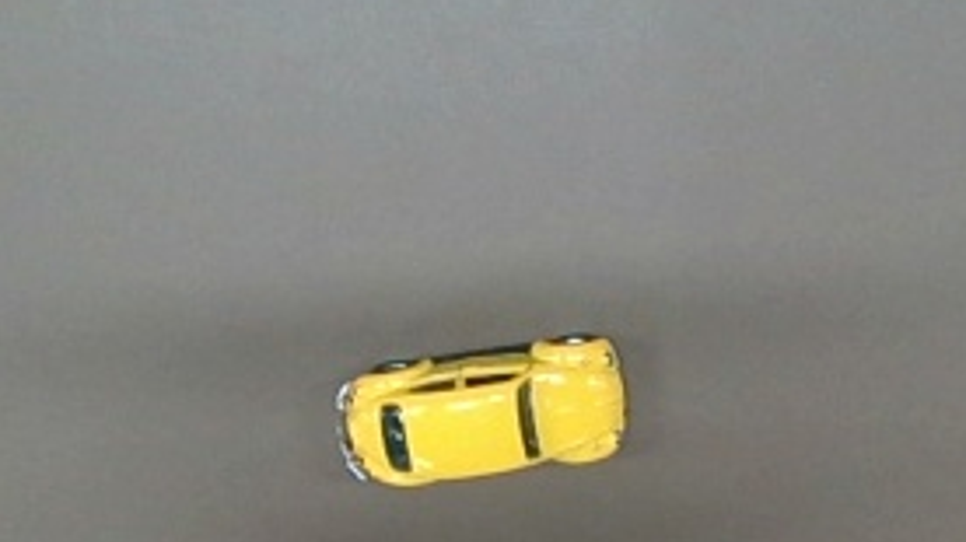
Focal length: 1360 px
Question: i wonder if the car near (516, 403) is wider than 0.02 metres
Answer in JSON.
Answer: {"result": true}

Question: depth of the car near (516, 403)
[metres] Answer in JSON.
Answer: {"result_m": 0.500}

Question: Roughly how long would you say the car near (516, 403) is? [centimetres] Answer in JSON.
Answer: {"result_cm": 10.8}

